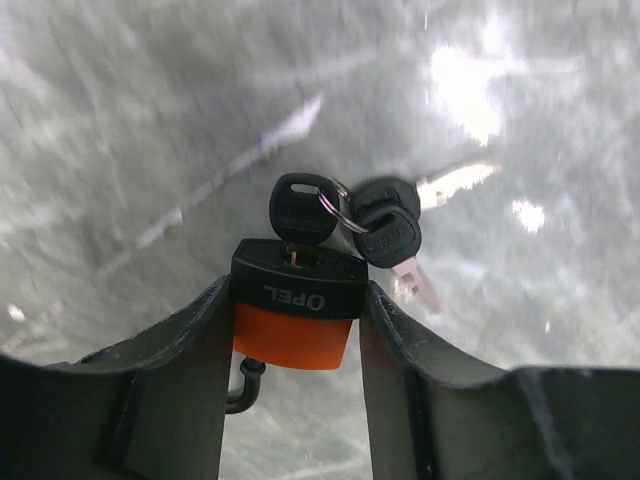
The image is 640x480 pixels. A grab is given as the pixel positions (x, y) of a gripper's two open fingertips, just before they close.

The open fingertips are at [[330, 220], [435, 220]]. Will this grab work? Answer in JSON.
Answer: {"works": true}

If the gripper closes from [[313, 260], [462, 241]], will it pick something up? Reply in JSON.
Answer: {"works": true}

